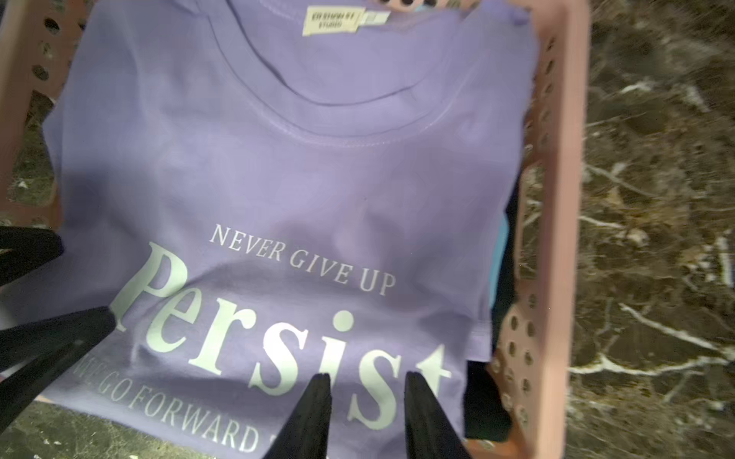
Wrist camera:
Question: Is the basket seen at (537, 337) within a radius of 5.9 cm around the gripper fingertips? (Y/N)
Answer: N

